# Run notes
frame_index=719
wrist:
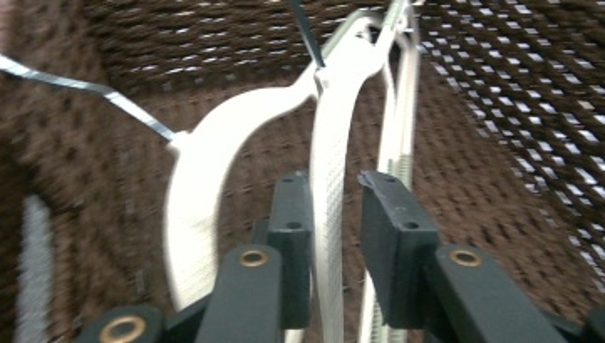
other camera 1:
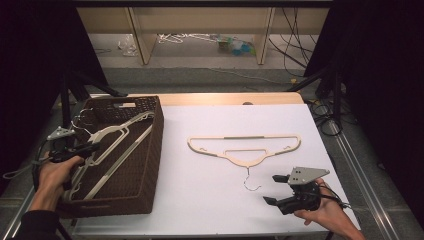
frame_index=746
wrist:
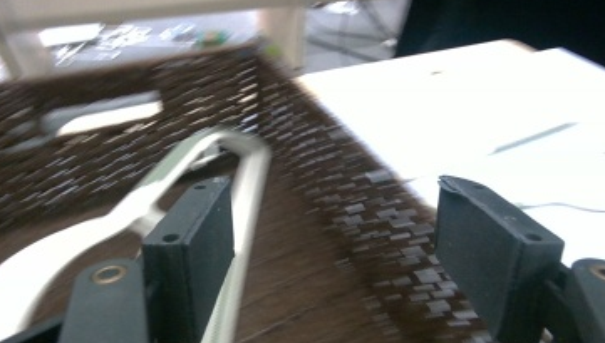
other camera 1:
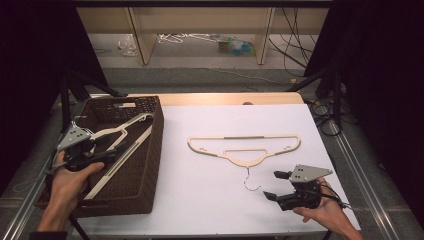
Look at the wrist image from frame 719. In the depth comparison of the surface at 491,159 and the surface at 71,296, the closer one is the surface at 71,296.
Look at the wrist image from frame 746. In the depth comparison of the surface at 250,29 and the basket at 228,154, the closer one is the basket at 228,154.
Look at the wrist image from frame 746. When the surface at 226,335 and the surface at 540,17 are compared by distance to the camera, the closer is the surface at 226,335.
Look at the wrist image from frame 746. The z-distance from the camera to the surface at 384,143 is 410 mm.
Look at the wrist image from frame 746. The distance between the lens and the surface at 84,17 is 1363 mm.
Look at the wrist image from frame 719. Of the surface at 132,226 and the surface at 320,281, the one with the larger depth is the surface at 132,226.
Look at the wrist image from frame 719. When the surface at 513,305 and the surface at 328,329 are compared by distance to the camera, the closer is the surface at 513,305.
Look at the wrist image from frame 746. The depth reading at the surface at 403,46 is 1489 mm.
